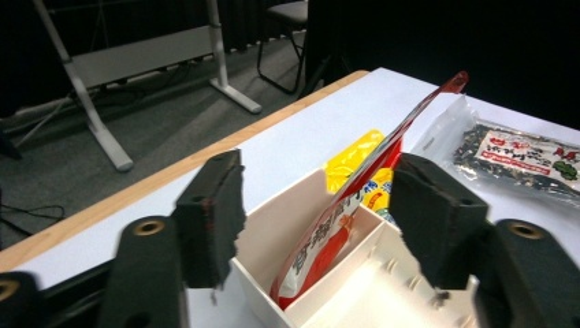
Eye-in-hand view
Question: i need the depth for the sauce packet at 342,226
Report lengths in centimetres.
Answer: Approximately 26.7 cm.

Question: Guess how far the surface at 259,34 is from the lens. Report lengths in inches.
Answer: Approximately 97.1 in.

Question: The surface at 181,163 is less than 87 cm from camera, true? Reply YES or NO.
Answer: YES.

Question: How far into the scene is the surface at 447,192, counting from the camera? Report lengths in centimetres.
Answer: Approximately 7.4 cm.

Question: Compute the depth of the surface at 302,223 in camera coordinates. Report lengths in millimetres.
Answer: Approximately 298 mm.

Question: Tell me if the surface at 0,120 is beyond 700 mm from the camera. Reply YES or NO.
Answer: YES.

